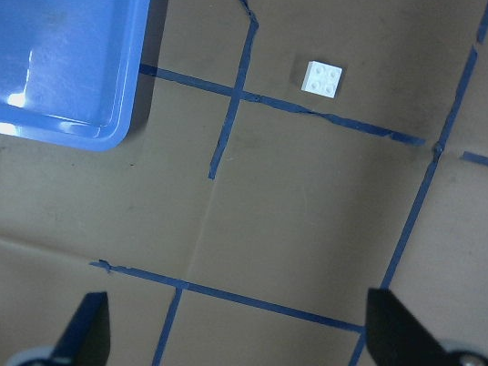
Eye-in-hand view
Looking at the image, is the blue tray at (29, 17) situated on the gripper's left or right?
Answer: left
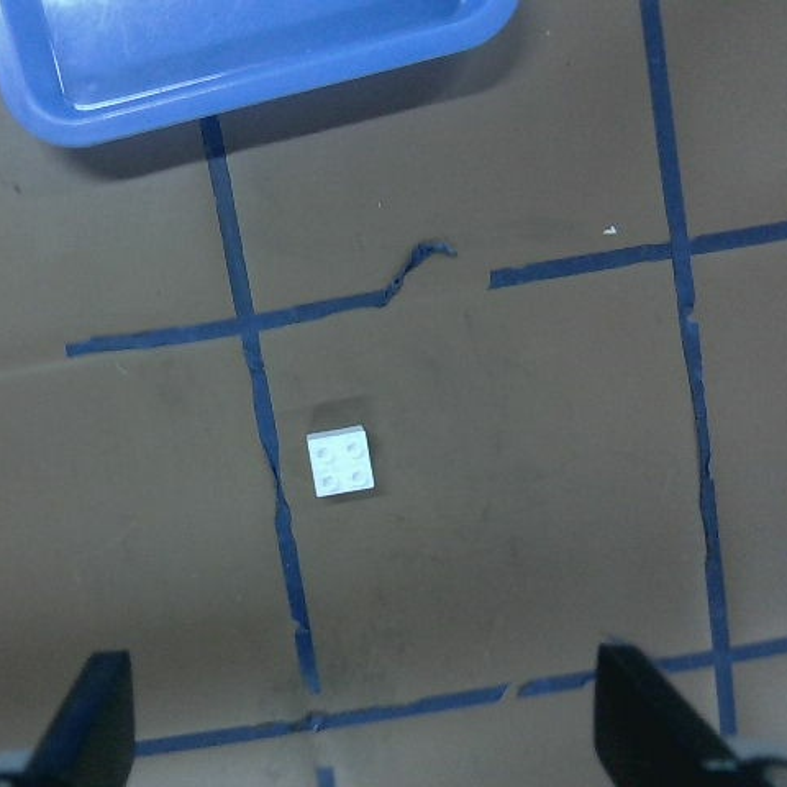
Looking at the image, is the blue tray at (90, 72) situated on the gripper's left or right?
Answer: left
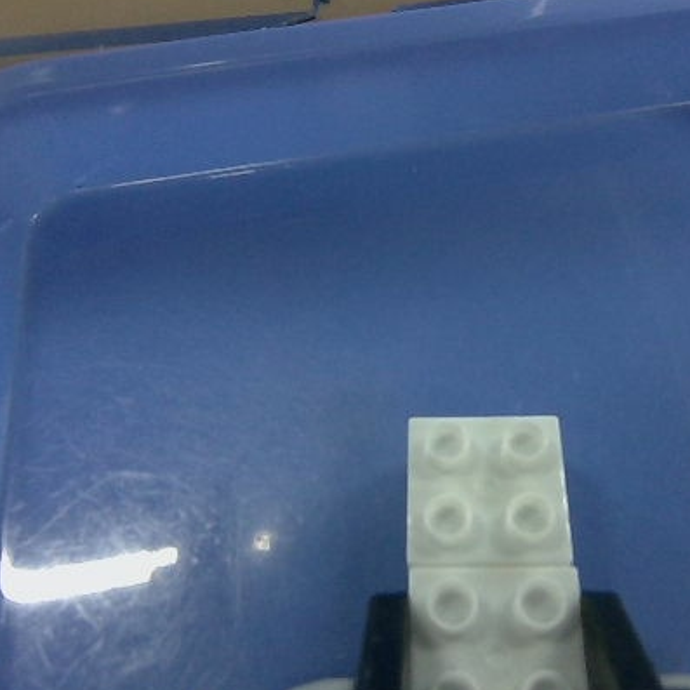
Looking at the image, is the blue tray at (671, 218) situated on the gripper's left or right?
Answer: right
